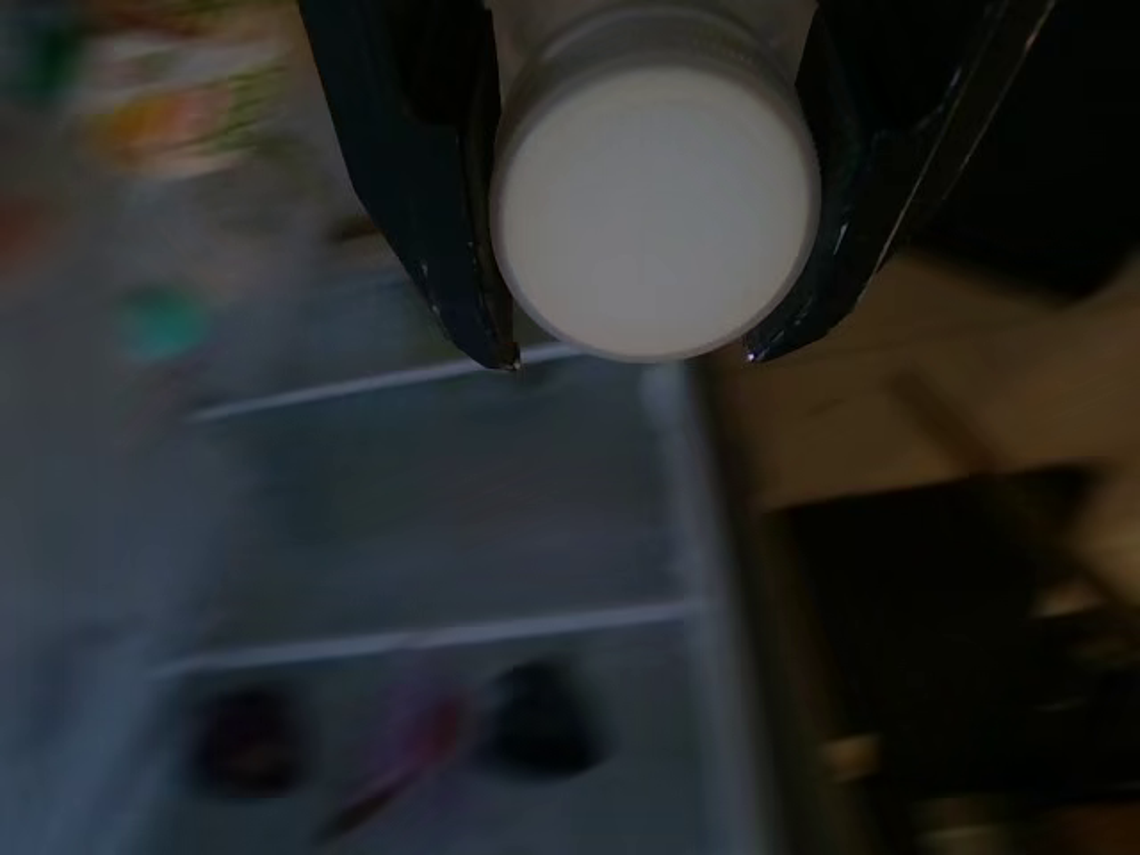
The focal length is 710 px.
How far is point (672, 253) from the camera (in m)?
0.077
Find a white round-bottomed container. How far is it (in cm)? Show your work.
Location: (654, 187)
Edges: (494, 183), (818, 183)
Size in the image = 818 − 494 = 324 px
Actual size ≈ 3.3 cm
Depth = focal length × actual size ÷ size in the image = 710 × 3.3 ÷ 324 = 7.2 cm
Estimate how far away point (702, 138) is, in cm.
6.9
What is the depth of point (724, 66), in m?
0.066
